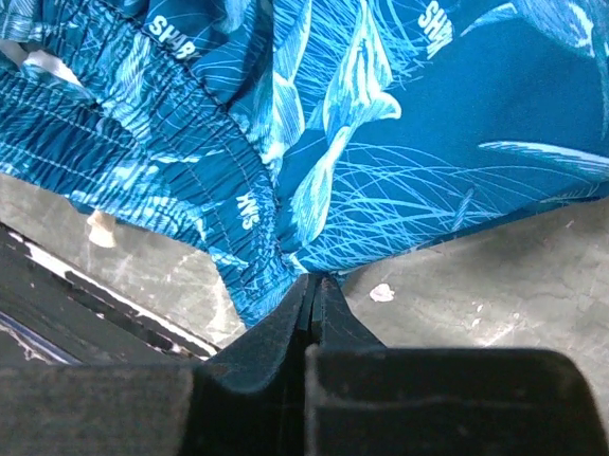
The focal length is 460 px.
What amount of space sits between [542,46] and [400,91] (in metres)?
0.038

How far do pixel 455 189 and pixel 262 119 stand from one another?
9.3 centimetres

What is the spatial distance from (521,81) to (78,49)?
0.165m

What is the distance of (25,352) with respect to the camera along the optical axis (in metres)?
0.306

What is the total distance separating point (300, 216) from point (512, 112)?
0.072 metres

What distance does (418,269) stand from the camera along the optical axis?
202 mm

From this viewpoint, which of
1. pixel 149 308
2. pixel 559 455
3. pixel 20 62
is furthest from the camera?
pixel 149 308

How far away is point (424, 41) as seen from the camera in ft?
0.436

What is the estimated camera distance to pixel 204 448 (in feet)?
0.121

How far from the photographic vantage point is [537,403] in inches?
1.19

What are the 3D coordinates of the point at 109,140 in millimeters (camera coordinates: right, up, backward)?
(-84, 38, -204)

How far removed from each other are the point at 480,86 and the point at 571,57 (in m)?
0.023

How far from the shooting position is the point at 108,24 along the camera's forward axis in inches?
7.07

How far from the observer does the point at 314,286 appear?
0.129 m

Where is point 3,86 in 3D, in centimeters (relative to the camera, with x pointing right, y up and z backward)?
(-12.2, 5.8, -19.4)

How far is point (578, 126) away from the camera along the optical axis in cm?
11.4

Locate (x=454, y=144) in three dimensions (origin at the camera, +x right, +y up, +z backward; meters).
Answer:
(0.040, 0.022, -0.120)

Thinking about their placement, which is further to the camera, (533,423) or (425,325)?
(425,325)

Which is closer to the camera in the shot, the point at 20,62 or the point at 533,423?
the point at 533,423

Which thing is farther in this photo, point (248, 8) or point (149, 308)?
point (149, 308)

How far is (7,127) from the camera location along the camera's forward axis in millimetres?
198

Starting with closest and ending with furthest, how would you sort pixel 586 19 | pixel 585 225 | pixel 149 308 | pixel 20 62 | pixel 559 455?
1. pixel 559 455
2. pixel 586 19
3. pixel 585 225
4. pixel 20 62
5. pixel 149 308
